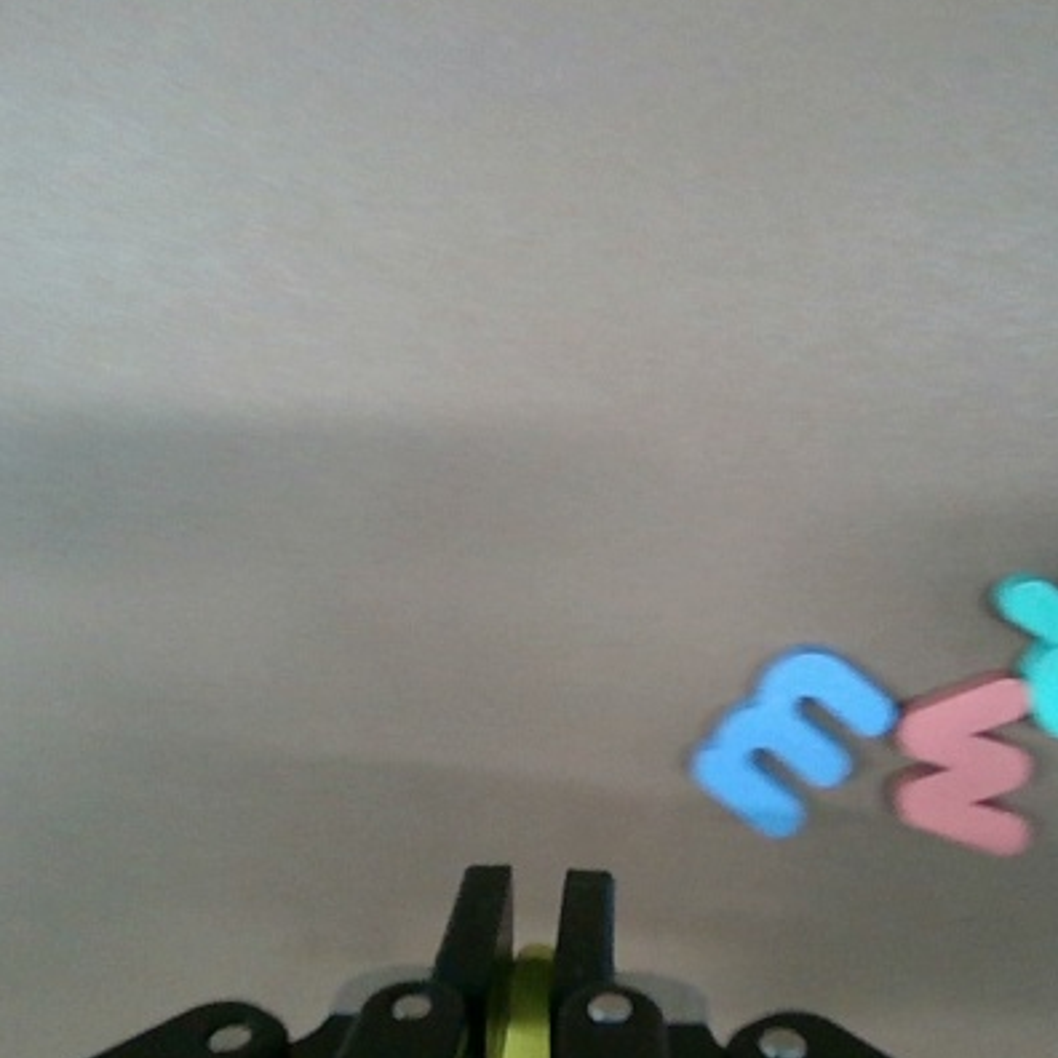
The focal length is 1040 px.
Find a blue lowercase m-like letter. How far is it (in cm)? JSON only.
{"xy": [768, 725], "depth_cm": 20.3}
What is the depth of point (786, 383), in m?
0.199
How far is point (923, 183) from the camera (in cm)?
19.0
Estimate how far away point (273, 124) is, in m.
0.200
